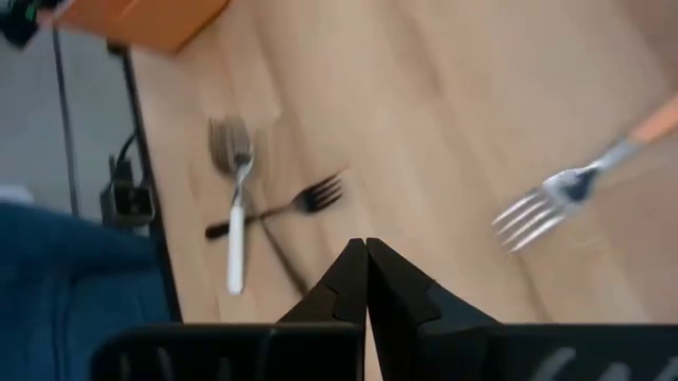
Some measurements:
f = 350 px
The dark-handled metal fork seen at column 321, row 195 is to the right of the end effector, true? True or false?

False.

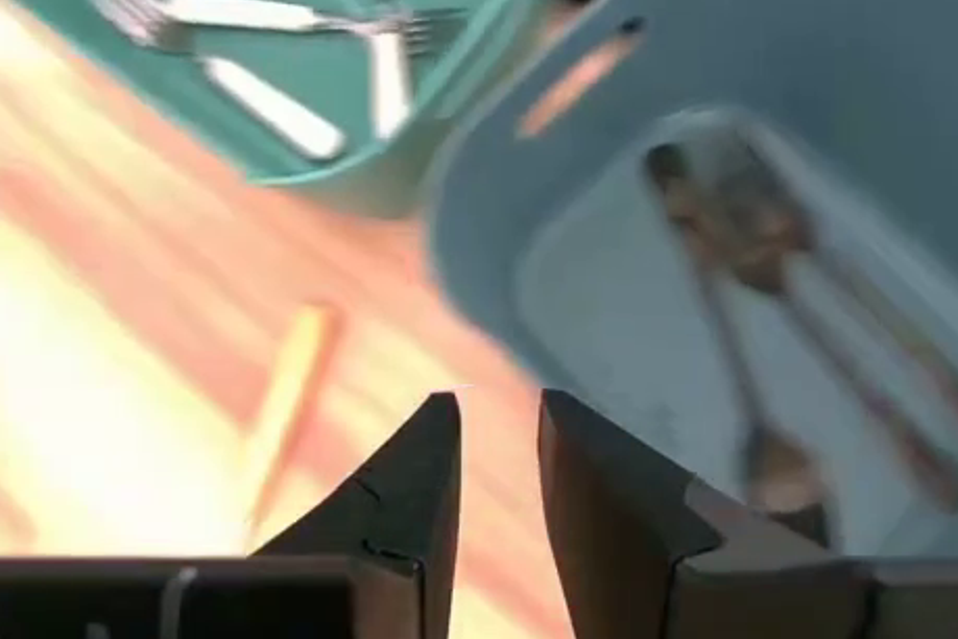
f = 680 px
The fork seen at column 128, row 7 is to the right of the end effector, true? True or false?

False.

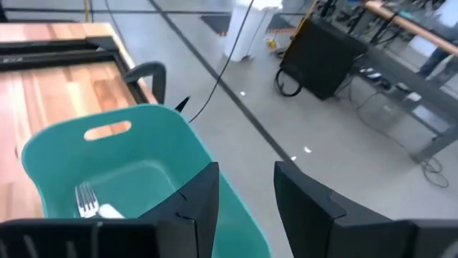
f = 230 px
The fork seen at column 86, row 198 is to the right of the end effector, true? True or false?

False.

